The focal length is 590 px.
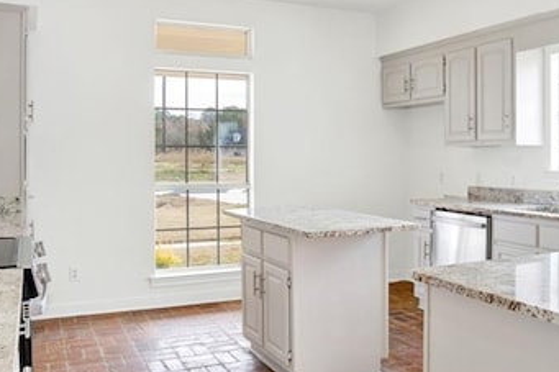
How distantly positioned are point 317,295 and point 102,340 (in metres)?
1.88

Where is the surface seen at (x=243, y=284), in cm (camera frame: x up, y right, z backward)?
(-65, -24, -400)

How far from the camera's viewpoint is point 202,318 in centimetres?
493

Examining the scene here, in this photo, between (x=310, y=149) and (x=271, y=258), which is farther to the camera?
(x=310, y=149)

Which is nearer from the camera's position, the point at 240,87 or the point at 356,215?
the point at 356,215

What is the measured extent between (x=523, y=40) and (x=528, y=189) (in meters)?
1.22

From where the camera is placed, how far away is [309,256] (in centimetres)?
331

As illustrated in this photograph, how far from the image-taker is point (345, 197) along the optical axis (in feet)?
19.9

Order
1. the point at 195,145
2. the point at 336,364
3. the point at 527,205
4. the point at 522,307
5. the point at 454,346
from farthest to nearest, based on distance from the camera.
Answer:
1. the point at 195,145
2. the point at 527,205
3. the point at 336,364
4. the point at 454,346
5. the point at 522,307

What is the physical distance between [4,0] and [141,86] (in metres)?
1.56

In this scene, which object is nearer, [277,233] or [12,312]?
[12,312]

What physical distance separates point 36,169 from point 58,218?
1.43ft

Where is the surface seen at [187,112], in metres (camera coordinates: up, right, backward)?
(0.68, -0.84, -5.46)

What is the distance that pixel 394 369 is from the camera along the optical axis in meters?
3.66

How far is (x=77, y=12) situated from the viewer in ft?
16.2

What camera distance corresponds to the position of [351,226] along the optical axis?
10.6 ft

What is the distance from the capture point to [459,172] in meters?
5.56

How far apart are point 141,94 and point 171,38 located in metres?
0.61

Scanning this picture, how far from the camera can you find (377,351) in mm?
3541

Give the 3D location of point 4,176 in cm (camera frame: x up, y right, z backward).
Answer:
(7, -173, -380)

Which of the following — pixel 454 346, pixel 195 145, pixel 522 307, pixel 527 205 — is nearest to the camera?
pixel 522 307

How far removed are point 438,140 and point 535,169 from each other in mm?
1236

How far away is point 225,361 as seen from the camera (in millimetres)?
3895
